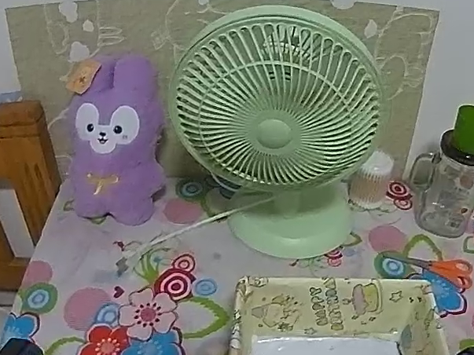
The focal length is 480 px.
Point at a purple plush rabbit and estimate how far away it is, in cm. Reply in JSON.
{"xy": [119, 118], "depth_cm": 61.0}
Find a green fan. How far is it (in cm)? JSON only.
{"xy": [276, 96], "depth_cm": 43.3}
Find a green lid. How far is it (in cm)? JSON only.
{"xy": [472, 132], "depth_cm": 56.1}
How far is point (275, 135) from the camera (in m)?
0.46
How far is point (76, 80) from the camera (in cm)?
61.6
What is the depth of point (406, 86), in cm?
67.2
